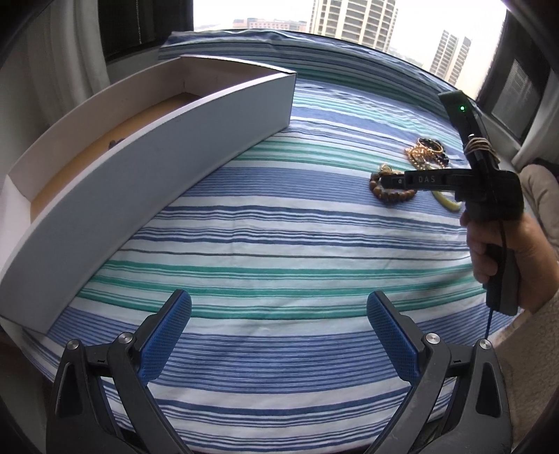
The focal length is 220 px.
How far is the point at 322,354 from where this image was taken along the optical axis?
0.532 feet

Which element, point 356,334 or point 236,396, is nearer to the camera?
point 236,396

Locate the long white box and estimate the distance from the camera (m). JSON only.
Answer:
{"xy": [157, 168], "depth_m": 0.187}

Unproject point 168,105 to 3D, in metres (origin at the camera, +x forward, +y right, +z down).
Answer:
(0.368, -0.237, -0.273)

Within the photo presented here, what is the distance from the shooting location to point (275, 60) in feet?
1.53

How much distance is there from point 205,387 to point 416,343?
0.527ft

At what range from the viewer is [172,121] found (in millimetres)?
165

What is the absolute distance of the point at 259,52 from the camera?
0.45m

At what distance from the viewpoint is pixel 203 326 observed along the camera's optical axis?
0.17 meters

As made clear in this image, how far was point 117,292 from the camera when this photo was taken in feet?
0.55

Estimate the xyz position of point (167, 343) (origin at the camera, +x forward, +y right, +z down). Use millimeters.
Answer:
(80, -50, 52)

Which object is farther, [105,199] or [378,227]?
[378,227]

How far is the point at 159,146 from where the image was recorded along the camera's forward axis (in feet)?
0.57

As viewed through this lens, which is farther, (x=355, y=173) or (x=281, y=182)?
(x=355, y=173)

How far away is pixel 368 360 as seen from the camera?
0.16 m

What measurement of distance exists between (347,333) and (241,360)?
0.314 ft

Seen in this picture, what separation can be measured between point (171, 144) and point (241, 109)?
10.0cm

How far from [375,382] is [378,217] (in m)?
0.19
